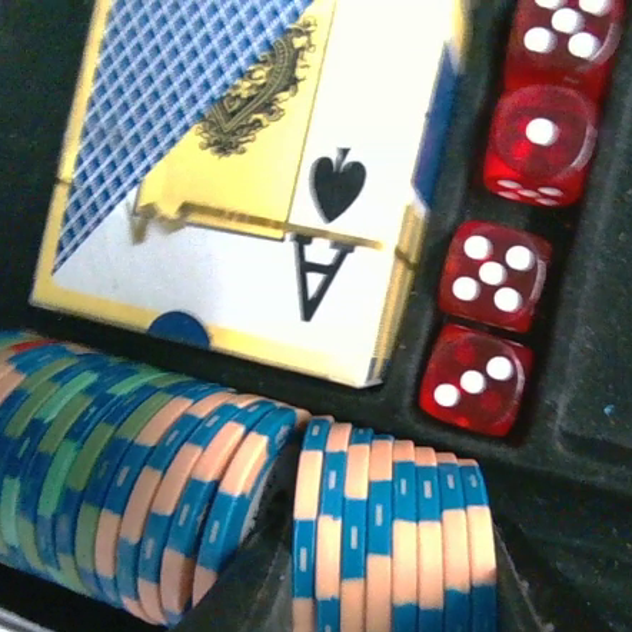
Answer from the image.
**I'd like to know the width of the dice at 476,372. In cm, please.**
1.6 centimeters

